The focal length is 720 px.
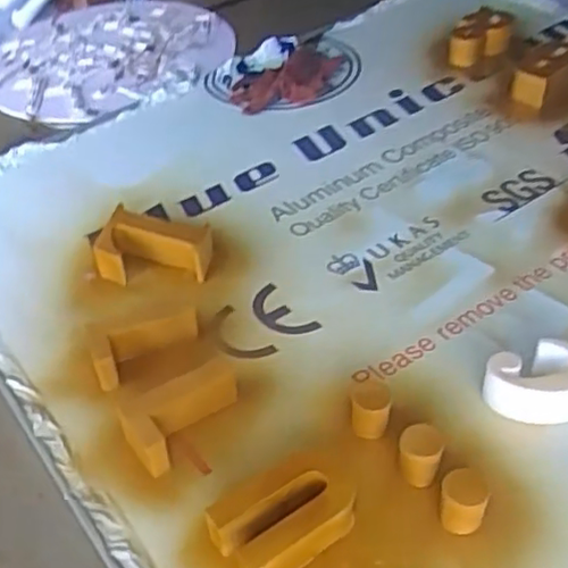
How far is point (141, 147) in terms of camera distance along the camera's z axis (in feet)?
3.582

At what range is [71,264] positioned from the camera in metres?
0.830

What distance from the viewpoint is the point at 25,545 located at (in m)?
0.595

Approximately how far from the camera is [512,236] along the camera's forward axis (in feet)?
2.804

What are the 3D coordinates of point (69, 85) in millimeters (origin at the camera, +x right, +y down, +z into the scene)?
(-351, -324, 1179)

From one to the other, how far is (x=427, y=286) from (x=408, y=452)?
24.9 centimetres

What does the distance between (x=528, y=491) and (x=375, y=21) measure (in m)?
0.938

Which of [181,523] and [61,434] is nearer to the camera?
[181,523]

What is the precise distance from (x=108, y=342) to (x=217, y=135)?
0.461 meters

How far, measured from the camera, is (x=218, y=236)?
84.2 centimetres

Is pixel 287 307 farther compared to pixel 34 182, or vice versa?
pixel 34 182

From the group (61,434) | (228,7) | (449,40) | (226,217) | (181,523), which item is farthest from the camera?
(228,7)

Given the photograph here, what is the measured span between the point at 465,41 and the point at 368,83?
6.08 inches

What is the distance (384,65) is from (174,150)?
0.413m

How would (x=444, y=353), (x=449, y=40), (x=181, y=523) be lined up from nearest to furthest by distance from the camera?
(x=181, y=523), (x=444, y=353), (x=449, y=40)

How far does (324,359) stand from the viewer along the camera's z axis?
0.710 m

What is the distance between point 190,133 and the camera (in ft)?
3.521

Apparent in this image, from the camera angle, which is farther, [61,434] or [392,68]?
[392,68]

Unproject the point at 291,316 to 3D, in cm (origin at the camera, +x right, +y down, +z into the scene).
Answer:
(0.7, 3.4, 75.6)

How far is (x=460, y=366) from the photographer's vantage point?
700mm

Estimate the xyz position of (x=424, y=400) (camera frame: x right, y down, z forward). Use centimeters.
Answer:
(12.7, 10.7, 66.7)

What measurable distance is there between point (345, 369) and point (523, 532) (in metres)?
0.210

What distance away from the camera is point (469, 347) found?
2.367 feet
